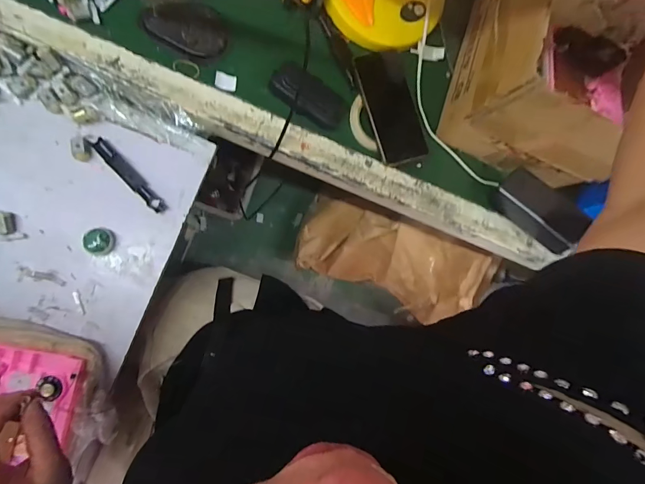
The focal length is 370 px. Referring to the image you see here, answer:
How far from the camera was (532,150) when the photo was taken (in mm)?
534

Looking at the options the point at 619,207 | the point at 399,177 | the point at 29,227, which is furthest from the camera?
the point at 399,177

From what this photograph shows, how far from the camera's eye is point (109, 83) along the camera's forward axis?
17.69 inches

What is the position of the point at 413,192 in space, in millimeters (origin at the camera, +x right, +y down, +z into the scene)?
(133, -73, 553)

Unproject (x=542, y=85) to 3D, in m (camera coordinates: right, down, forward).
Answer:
(0.234, -0.168, 0.412)

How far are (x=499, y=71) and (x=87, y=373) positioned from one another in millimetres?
606

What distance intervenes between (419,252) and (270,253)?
0.481 meters

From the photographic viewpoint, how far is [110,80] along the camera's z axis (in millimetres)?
449

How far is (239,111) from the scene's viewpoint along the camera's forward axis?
1.608ft

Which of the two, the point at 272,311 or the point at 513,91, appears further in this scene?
the point at 272,311

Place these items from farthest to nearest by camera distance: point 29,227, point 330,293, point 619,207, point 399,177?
1. point 330,293
2. point 399,177
3. point 29,227
4. point 619,207

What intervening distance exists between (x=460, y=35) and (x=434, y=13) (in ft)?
0.259

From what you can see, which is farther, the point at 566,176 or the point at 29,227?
the point at 566,176

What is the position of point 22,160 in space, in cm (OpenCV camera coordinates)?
(-37.6, -10.1, 42.8)

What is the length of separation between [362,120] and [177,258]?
0.710 m

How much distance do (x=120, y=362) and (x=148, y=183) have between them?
233 mm

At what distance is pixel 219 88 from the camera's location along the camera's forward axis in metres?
0.490

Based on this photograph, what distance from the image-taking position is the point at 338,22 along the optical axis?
53.7 centimetres

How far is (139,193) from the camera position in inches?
18.06

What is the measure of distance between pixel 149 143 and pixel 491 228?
0.517m

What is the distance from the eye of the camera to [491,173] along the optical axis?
58.9 cm

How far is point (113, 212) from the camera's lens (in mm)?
452

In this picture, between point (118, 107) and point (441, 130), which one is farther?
point (441, 130)
